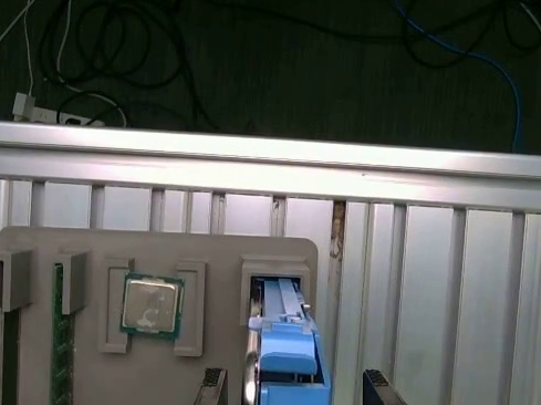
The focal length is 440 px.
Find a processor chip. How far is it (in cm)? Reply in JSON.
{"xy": [152, 305], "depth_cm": 27.1}
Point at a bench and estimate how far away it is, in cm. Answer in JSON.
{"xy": [486, 311], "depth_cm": 29.3}
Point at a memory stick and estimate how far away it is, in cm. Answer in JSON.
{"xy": [60, 349], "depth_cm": 26.4}
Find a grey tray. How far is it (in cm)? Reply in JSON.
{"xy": [33, 249], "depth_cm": 28.1}
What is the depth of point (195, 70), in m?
1.12
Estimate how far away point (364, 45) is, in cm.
112.0
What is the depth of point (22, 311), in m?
0.28
